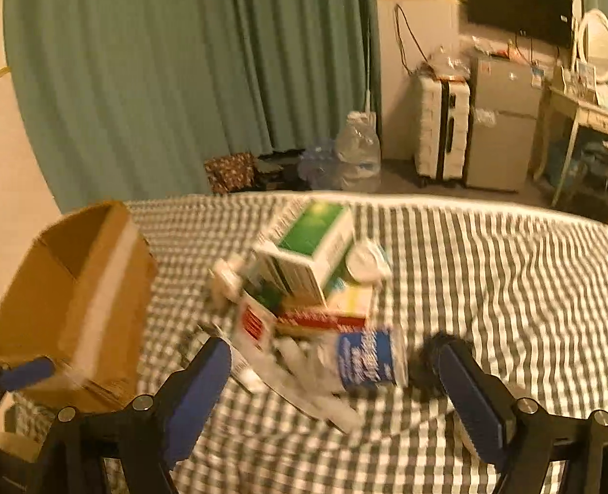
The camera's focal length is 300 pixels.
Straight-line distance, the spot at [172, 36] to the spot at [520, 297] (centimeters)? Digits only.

160

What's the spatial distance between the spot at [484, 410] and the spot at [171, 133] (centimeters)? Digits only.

144

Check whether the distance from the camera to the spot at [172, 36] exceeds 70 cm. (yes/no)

Yes.

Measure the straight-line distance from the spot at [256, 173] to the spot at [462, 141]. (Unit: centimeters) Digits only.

121

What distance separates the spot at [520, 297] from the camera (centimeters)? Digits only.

30

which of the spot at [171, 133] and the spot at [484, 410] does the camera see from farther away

spot at [171, 133]

